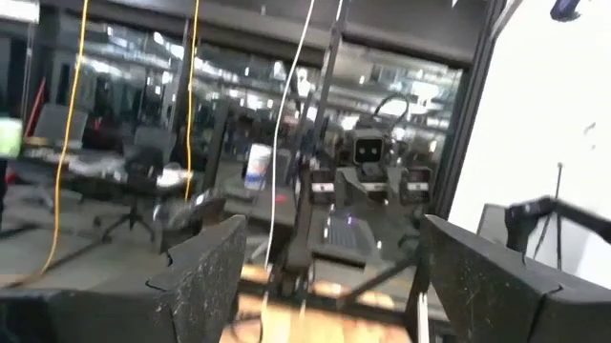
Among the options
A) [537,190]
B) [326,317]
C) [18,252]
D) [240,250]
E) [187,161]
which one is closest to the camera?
[240,250]

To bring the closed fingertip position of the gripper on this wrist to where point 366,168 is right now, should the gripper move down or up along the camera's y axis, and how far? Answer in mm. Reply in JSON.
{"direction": "up", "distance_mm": 29}

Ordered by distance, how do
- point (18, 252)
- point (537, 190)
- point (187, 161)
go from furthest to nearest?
point (537, 190), point (187, 161), point (18, 252)

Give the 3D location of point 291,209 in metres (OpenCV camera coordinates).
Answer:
(-0.073, 0.151, 1.357)

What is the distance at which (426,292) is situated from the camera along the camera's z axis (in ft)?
2.849

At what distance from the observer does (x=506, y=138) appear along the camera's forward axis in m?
3.407

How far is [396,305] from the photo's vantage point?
101.9cm

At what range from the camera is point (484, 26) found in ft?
2.681

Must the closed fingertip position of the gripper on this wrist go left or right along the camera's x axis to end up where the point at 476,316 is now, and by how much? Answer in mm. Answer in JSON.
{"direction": "right", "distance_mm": 32}

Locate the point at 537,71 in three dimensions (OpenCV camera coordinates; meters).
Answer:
(2.458, -1.103, 3.275)

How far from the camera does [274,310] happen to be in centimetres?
83.7

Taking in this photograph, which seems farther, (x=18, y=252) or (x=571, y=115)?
(x=571, y=115)

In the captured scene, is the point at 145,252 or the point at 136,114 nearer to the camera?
the point at 145,252

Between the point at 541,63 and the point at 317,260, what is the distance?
11.608 feet

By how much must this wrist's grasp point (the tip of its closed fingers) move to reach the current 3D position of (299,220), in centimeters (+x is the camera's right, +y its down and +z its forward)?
(-3.5, 10.7, 74.2)

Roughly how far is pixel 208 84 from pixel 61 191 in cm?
204.4

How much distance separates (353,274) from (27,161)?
213.6 cm

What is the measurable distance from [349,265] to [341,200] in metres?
0.812

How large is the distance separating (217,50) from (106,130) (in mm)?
1538

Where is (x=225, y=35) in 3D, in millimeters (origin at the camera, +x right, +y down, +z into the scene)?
(-903, -1522, 3364)

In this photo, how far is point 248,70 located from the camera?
137.62 inches

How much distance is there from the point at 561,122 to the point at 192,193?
12.576 ft

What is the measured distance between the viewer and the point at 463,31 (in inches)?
130.26

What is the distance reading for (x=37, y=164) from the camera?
1.927m

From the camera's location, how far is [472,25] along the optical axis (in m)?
3.293

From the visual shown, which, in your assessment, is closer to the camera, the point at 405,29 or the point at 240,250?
the point at 240,250

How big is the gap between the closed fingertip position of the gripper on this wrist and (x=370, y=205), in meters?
0.356
